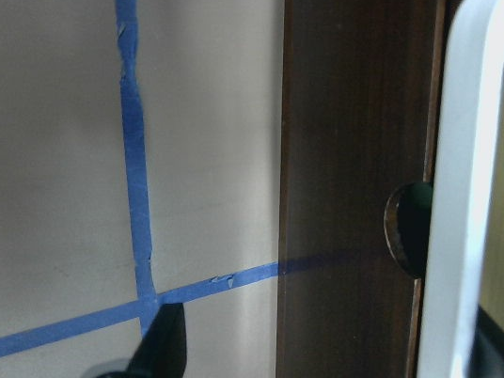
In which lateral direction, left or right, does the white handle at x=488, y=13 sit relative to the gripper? Right.
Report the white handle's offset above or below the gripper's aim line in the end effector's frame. 9.7 cm up.
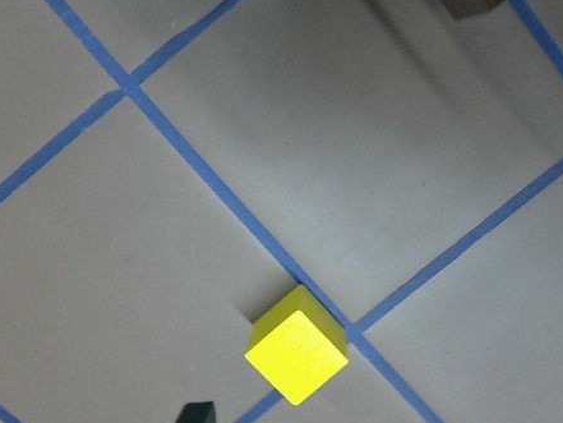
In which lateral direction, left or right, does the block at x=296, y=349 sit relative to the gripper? Left.
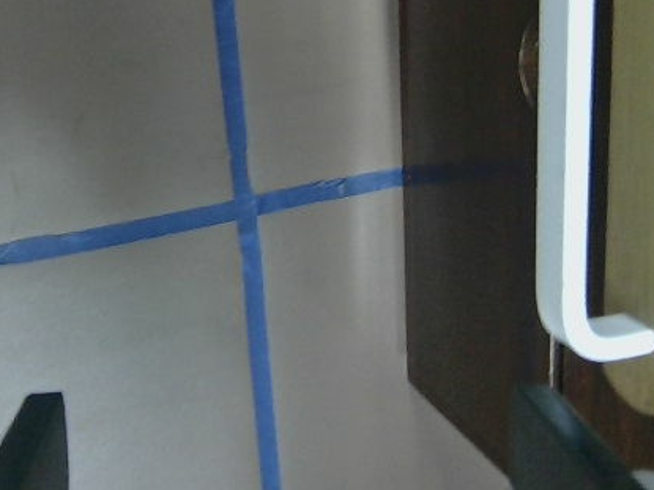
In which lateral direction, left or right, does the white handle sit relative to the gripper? Right.
